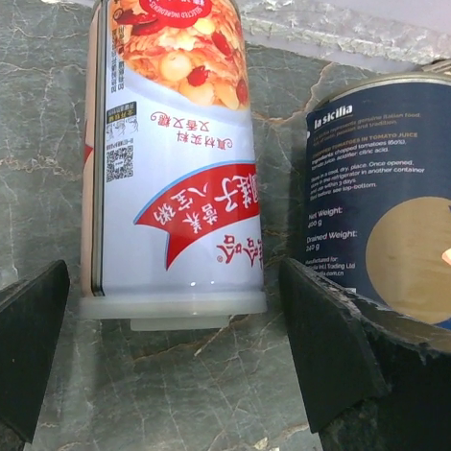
tool tip to the dark can near x=392, y=187: 87 mm.
L/R offset to the tall can near x=173, y=249: Right: 1 mm.
